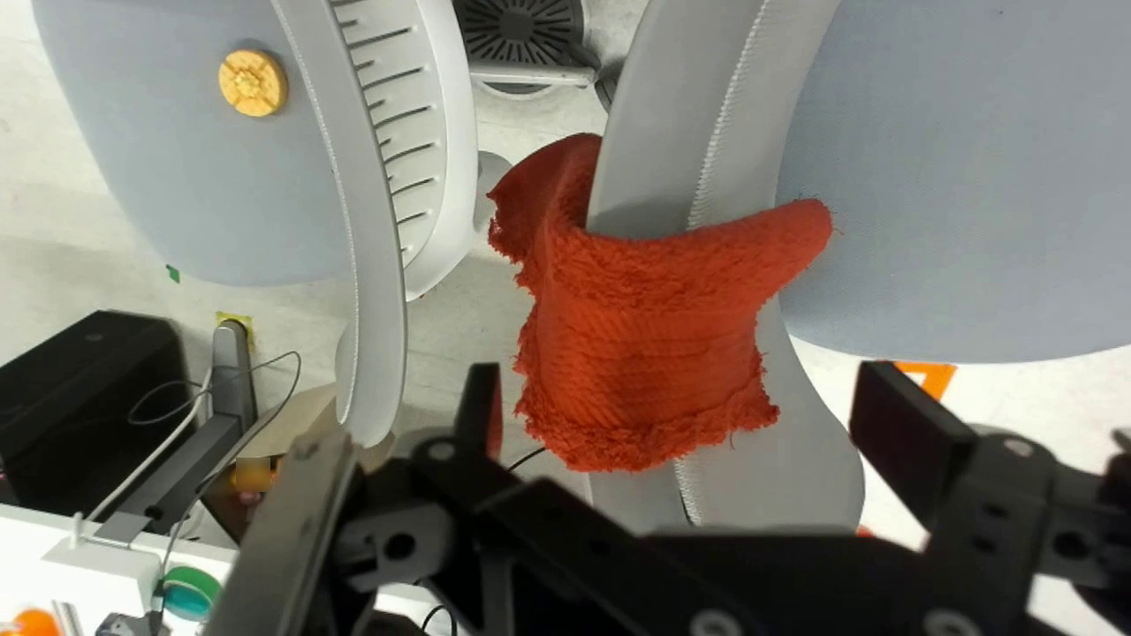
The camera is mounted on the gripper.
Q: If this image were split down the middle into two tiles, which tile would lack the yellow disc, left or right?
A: right
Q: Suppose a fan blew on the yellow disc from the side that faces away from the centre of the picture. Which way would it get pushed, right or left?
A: right
